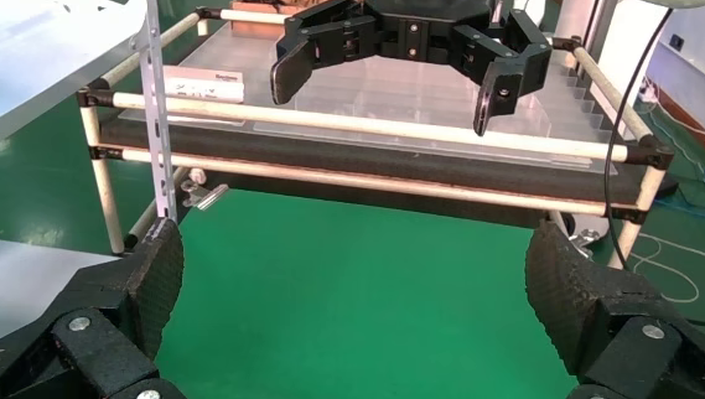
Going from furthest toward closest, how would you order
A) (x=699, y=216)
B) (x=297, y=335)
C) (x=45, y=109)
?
1. (x=699, y=216)
2. (x=297, y=335)
3. (x=45, y=109)

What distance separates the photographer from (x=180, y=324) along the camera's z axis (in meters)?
0.630

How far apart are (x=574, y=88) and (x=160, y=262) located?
1390 mm

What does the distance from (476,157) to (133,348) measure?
3.339 feet

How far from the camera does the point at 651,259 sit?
2.240 metres

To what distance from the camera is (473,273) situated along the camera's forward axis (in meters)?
0.752

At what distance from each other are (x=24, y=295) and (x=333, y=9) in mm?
742

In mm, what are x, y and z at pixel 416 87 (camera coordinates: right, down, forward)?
(148, -261, 1271)

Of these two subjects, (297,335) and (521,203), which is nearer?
(297,335)

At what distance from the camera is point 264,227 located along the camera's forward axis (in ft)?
2.633

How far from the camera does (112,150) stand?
1.090 meters

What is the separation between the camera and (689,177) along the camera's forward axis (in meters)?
2.866

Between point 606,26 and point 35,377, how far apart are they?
1.886 meters

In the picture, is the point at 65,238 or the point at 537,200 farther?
the point at 65,238

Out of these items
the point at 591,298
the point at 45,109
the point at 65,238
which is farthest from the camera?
the point at 65,238

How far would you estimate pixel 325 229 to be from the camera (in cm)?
80.7

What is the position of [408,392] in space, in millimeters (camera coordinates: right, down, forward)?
(59, 208, 580)

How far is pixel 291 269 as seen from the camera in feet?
2.385

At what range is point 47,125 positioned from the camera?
106.78 inches

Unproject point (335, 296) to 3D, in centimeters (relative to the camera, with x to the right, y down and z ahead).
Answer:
(-2.3, 12.5, 69.2)

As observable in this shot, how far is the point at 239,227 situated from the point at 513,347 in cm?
41.3

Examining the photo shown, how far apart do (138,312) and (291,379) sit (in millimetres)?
495

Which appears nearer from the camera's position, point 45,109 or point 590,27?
point 45,109
